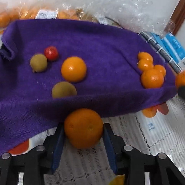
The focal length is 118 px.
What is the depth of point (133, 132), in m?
0.15
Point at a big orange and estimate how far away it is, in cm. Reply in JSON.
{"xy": [84, 128], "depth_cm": 10.0}
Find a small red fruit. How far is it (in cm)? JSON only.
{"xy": [51, 53], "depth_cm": 16.3}
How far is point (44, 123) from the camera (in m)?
0.11
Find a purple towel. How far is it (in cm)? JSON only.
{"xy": [95, 47], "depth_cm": 23.2}
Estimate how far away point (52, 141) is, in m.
0.09
